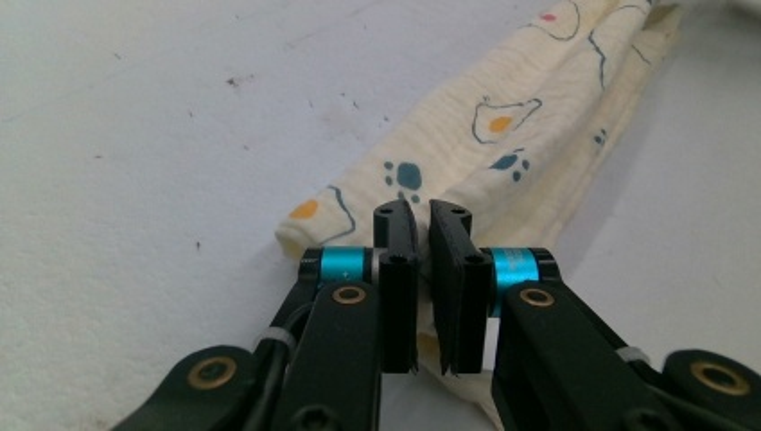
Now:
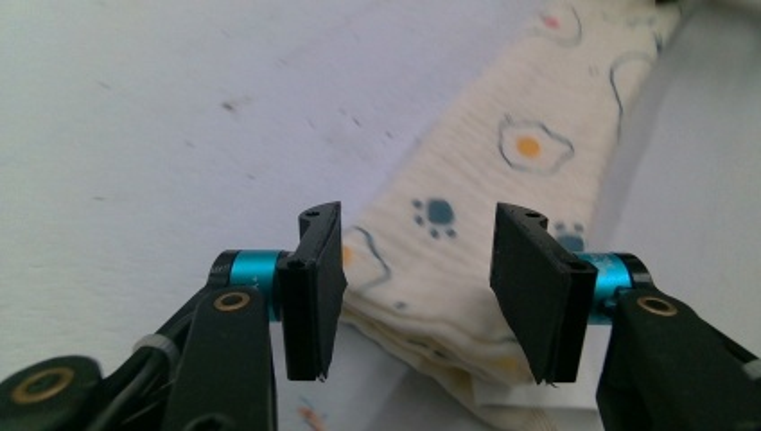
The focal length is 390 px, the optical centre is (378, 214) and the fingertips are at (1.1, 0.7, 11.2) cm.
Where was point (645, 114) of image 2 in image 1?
[646, 112]
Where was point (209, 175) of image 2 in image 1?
[205, 143]
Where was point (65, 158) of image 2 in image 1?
[71, 119]
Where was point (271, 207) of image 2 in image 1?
[262, 176]
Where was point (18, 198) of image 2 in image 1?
[23, 151]
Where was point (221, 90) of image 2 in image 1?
[227, 67]
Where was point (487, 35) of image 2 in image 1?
[492, 31]
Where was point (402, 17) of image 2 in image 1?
[411, 11]
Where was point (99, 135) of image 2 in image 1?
[106, 100]
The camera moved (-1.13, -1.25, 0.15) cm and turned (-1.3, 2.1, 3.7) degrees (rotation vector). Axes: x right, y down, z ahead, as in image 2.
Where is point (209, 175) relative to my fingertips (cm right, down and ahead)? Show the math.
Same point in image 1: (205, 143)
Lens distortion: small
Corrected for the turn = (205, 143) rotated by (1.3, -2.1, -3.7) degrees = (182, 145)
Disparity in y = 145 − 175 = -30 px
Pixels from centre = 145 − 214 = -69 px
Depth = (focal length × move down − pixels from centre × move ahead) / disparity = (390 × (-1.25) − (-69) × 0.15) / (-30) = (-487.5 − (-10.35)) / (-30) = -477.15 / (-30) = 15.9 cm
Right of the camera = (x − centre x) × depth / focal length = (209 − 378) × 15.9 / 390 = -6.9 cm
Down from the camera = (y − centre y) × depth / focal length = (175 − 214) × 15.9 / 390 = -1.6 cm
Offset = (right, down, depth) − fingertips = (-6.9, -1.6, 15.9) − (1.1, 0.7, 11.2) = (-8.0, -2.3, 4.7) cm
Between the fingers? no
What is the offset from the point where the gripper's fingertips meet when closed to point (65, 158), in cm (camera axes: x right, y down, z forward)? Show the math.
Same point in image 1: (71, 119)
Lens distortion: small
Corrected for the turn = (71, 119) rotated by (1.3, -2.1, -3.7) degrees = (39, 128)
Disparity in y = 128 − 158 = -30 px
Pixels from centre = 128 − 214 = -86 px
Depth = (focal length × move down − pixels from centre × move ahead) / disparity = (390 × (-1.25) − (-86) × 0.15) / (-30) = (-487.5 − (-12.9)) / (-30) = -474.6 / (-30) = 15.8 cm
Right of the camera ≈ -12.9 cm
Down from the camera ≈ -2.3 cm
Offset = (right, down, depth) − fingertips = (-12.9, -2.3, 15.8) − (1.1, 0.7, 11.2) = (-14.0, -3.0, 4.6) cm
Between the fingers? no
